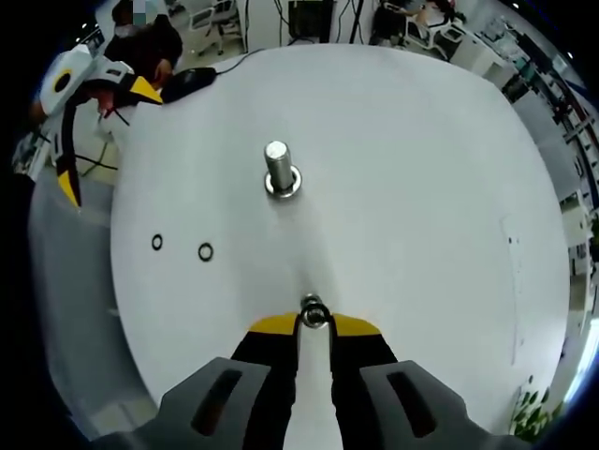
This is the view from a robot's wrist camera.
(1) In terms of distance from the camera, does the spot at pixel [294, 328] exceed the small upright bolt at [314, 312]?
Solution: nope
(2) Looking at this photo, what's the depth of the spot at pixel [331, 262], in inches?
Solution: 7.2in
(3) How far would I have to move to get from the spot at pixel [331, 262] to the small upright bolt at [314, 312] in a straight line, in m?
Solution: 0.067m
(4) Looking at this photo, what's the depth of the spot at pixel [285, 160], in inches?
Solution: 5.5in
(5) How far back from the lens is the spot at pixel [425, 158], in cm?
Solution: 21.7cm
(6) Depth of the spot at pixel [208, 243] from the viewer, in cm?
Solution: 18.5cm
